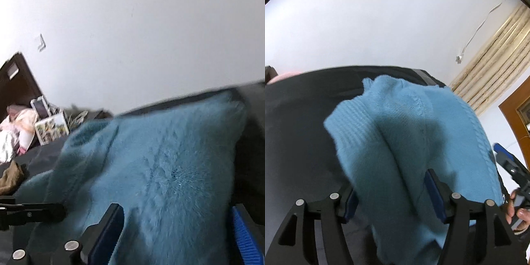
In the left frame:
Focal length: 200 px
Judging from the image, how far is point (158, 234) from the sweater at (160, 160), in cm?
Answer: Approximately 5.3 cm.
Judging from the image, how far is point (123, 257) from point (140, 84), in cm?
Answer: Approximately 92.3 cm.
Judging from the image, how far is point (211, 190) from point (67, 15), in cm?
Answer: Approximately 111.2 cm.
Judging from the image, how far is point (47, 12) from point (245, 132), in cm?
Answer: Approximately 119.6 cm.
Depth of the sweater at (160, 160) from the viewer, in cm?
Answer: Roughly 13.4 cm.
which is nearer, point (67, 15) or point (211, 190)
Answer: It's point (211, 190).
